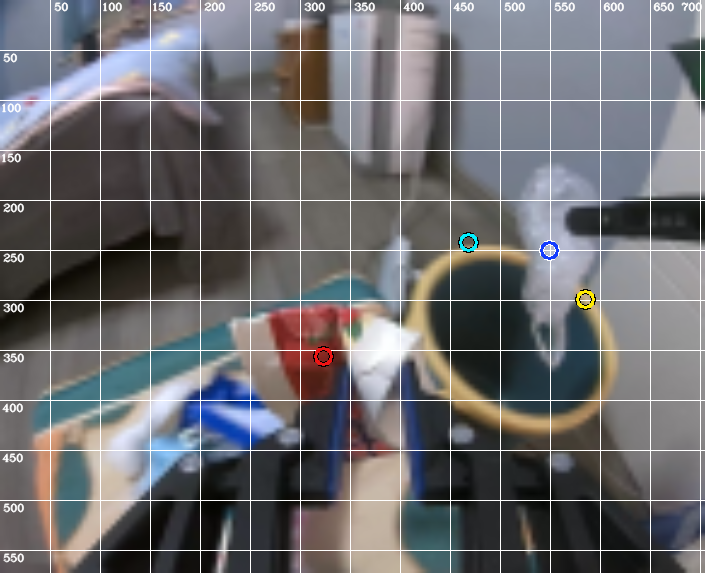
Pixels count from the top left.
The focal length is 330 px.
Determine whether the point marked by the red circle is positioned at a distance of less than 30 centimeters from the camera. Yep.
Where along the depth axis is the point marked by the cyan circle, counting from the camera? 84.0 centimeters.
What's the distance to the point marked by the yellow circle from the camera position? 35.0 centimeters.
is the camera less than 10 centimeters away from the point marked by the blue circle Nope.
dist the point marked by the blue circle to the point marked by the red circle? 15.8 centimeters.
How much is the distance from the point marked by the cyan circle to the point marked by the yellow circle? 50.9 centimeters.
